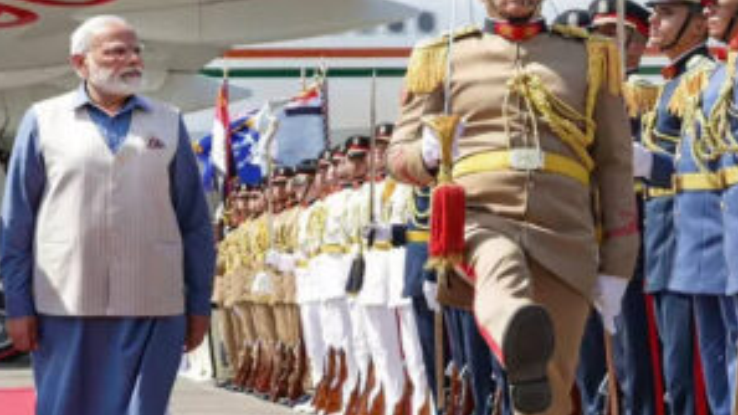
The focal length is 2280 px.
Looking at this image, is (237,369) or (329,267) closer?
(329,267)

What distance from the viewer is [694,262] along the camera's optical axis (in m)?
6.95

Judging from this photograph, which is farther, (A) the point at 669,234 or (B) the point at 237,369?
(B) the point at 237,369

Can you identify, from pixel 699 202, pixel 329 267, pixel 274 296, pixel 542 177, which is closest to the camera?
pixel 542 177

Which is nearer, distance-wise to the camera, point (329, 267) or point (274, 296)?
point (329, 267)

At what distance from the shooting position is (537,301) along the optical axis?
19.0ft

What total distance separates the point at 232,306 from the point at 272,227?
293 cm

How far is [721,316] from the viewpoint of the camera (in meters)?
7.12

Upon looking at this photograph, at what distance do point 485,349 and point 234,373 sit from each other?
921 cm

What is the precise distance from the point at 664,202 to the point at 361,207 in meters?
5.85

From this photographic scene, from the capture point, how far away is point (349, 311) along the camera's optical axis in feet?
44.6

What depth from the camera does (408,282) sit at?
10.7 metres

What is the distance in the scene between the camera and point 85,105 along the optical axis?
6829 mm

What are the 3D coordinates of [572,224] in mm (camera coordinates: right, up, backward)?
(521, -45, -5818)

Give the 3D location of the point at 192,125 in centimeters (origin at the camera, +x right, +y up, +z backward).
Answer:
(-157, 73, -2049)

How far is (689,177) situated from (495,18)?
1.30m

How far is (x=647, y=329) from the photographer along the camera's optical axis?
7.97 metres

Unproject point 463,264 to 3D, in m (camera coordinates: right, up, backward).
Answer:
(0.24, -0.14, -5.76)

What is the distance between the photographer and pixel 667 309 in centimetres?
752

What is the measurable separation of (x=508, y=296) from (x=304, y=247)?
369 inches

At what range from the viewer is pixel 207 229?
22.6ft

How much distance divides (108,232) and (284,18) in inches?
422

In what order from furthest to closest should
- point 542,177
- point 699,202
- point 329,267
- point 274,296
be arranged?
point 274,296
point 329,267
point 699,202
point 542,177
